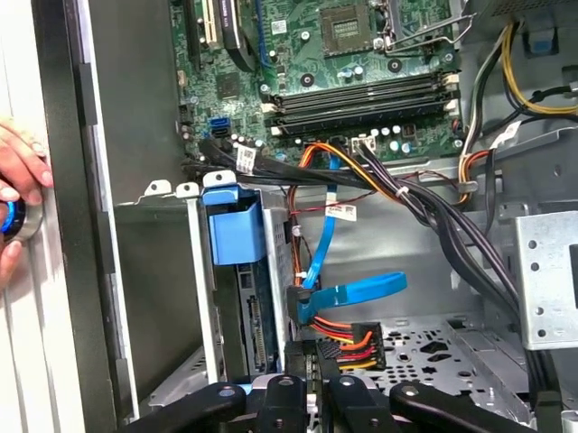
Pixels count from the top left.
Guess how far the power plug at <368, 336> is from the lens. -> Somewhere near 18.8 cm.
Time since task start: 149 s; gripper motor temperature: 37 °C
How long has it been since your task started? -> 149 s
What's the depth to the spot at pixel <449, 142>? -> The camera is 30.1 cm from the spot at pixel <449, 142>.
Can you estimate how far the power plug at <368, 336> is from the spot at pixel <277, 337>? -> ~4.8 cm
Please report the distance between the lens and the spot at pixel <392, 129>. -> It's roughly 30.3 cm from the lens.
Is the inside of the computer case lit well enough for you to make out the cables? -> Yes, the case interior is bright and the cables are clearly visible.
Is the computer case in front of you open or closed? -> Open
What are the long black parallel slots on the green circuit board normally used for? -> Holding memory (RAM) modules
